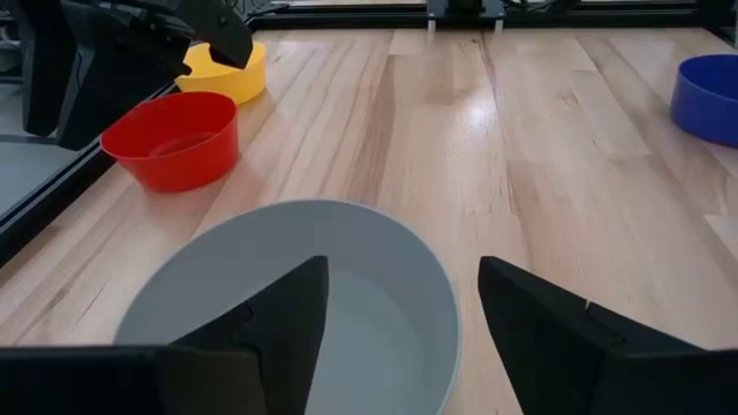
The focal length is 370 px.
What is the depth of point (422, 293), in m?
0.207
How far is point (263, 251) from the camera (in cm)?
23.0
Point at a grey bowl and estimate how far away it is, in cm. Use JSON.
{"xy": [390, 349], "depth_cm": 21.3}
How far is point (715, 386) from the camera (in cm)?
4.1
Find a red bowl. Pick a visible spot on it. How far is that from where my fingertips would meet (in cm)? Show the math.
Where the fingertips would meet: pixel (406, 276), depth ≈ 11.0 cm
Red bowl: pixel (173, 140), depth ≈ 39.2 cm
Ahead = object depth - fingertip depth = 39.2 - 11.0 = 28.2 cm
Right of the fingertips ≈ -22.0 cm
Down from the fingertips ≈ -9.4 cm
Total distance = sqrt(ahead^2 + right^2 + down^2) = sqrt(28.2^2 + (-22.0)^2 + (-9.4)^2) = 37.0 cm
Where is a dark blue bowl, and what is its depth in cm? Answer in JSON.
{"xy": [700, 117], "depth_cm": 34.5}
